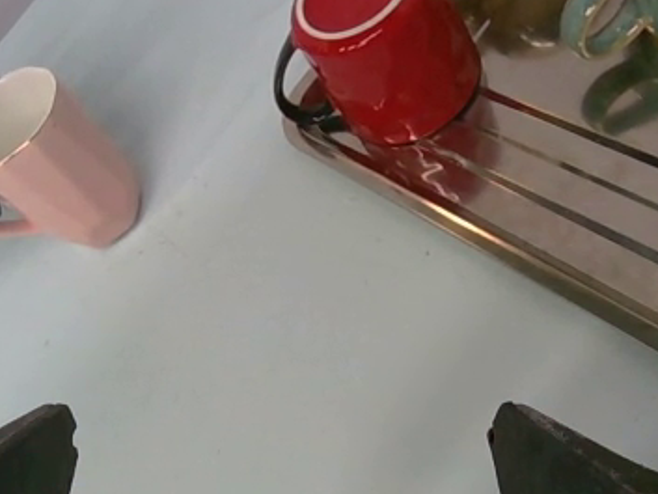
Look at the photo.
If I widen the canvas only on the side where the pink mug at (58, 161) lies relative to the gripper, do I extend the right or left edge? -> left
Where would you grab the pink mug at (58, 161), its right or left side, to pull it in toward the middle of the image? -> right
